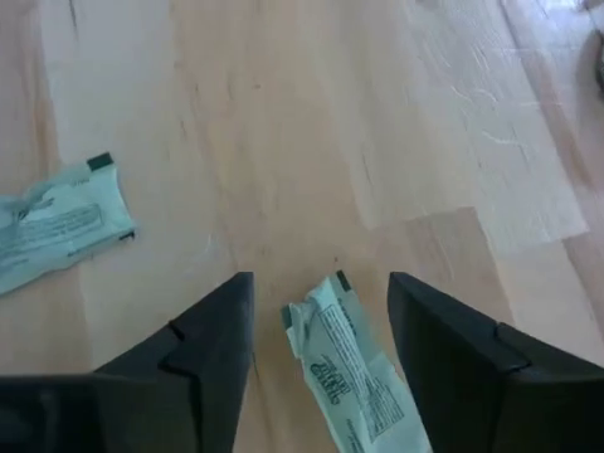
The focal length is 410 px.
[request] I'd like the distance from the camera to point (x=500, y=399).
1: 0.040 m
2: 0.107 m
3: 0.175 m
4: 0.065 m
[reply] 4: 0.065 m
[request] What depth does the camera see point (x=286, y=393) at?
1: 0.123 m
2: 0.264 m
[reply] 1: 0.123 m
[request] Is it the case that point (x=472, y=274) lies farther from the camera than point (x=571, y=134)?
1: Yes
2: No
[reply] 2: No
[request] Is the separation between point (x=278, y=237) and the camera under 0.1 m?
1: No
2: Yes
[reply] 1: No
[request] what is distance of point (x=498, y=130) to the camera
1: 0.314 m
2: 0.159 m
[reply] 2: 0.159 m
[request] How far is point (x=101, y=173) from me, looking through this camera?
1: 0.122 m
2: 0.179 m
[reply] 1: 0.122 m
